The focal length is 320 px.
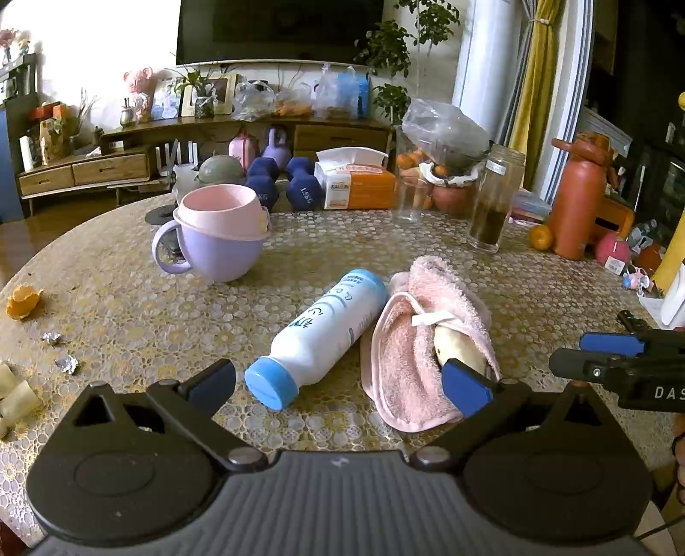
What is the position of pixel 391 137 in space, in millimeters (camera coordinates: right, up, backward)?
(296, 824, -1643)

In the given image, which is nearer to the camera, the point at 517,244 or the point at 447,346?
the point at 447,346

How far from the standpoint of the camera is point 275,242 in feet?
1.47

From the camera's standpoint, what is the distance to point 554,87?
1.18 metres

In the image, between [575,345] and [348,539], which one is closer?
[348,539]

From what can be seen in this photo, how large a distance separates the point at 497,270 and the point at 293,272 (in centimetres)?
31.0

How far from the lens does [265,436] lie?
21.8cm

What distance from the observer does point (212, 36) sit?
1306 mm

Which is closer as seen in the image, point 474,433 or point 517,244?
point 474,433

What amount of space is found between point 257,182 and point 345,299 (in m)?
0.31

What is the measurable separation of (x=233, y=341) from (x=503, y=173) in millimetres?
432

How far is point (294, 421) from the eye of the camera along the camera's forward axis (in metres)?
0.23

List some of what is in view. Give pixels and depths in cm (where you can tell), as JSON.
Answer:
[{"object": "empty glass", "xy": [410, 201]}, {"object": "patterned table", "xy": [128, 307], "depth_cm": 30.5}, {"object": "crumpled pink towel", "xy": [424, 342], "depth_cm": 25.7}, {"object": "tissue pack", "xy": [359, 180], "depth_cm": 53.5}, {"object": "blue cap", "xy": [272, 383], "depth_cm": 20.8}, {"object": "pink cup", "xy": [218, 235], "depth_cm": 29.7}]

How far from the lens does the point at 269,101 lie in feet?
4.84

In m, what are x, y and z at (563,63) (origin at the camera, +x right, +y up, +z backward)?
(1.198, 1.186, -1.072)

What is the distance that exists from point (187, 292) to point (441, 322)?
274mm

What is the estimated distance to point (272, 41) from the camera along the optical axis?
1.39m

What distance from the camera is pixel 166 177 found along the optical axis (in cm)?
157.2
